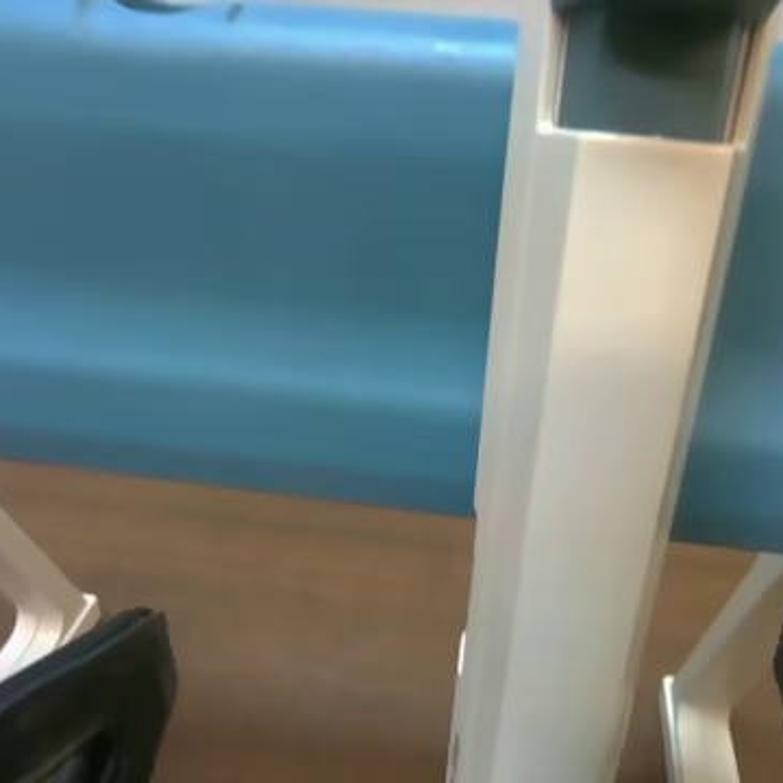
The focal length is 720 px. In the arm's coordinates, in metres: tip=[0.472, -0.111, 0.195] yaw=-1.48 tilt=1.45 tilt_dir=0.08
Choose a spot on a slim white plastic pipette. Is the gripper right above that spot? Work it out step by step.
Slim white plastic pipette: at (603, 436)
Where the gripper would land: (481, 615)
Gap right in the picture ≈ 0.011 m
Gap up in the picture ≈ -0.005 m (as if seen from straight overhead; perspective puts the point's pixel above the landing spot)
Picture right, in the arm's axes = (cos(yaw), sin(yaw)) = (cos(-1.48), sin(-1.48)) = (0.091, -0.996)
Picture up, in the arm's axes = (-sin(yaw), cos(yaw)) = (0.996, 0.091)
Move = gap right * picture right + gap up * picture up = 0.011 * (0.091, -0.996) + (-0.005) * (0.996, 0.091) = (-0.004, -0.011) m
Goal = tip + move = (0.472, -0.111) + (-0.004, -0.011) = (0.468, -0.122) m
Length of the move = sqrt((-0.004)^2 + (-0.011)^2) = 0.012 m
Lined up (within 0.02 m)? 0.012 < 0.02, so yes
